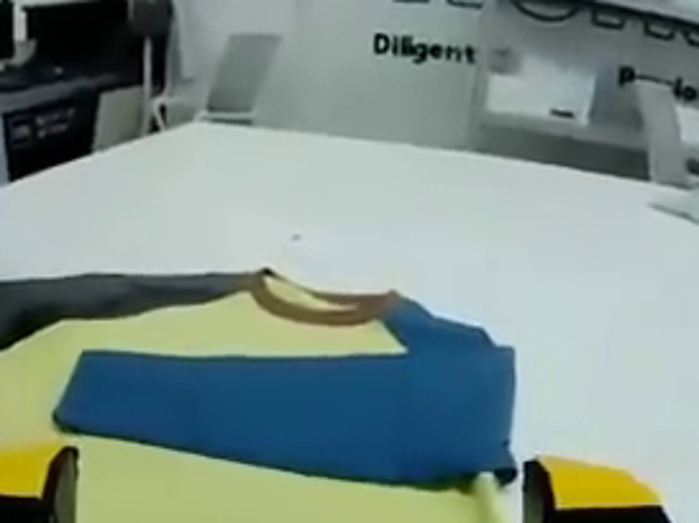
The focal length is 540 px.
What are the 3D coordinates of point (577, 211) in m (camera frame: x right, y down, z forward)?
(0.361, -0.071, 0.803)

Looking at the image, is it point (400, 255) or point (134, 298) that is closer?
point (134, 298)

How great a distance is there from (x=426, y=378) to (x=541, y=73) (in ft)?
6.880

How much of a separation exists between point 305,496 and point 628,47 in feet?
9.037

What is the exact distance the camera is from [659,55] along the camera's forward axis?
90.05 inches

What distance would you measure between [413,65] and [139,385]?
2.560m

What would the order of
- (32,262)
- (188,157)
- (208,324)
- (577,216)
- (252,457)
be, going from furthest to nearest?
(188,157) > (577,216) > (32,262) > (208,324) > (252,457)

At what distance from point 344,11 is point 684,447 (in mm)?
2683

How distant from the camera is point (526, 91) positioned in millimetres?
2069

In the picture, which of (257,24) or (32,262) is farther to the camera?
(257,24)

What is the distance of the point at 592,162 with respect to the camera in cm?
249.4

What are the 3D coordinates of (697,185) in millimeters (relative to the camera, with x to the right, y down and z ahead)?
(1272, -235, 1664)

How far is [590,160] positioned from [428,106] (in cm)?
87.0

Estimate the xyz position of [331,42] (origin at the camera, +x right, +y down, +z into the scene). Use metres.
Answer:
(-0.073, -1.132, 2.662)

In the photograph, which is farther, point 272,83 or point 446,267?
point 272,83

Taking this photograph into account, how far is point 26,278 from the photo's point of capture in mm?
454

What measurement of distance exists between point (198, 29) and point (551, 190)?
2223 millimetres

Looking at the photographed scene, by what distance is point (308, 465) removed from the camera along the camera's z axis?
0.294 m

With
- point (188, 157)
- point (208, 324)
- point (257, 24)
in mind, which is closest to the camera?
point (208, 324)

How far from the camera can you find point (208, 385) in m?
0.348

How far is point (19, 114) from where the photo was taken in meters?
1.916

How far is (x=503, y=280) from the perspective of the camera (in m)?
0.553

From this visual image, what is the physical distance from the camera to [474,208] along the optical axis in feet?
2.520
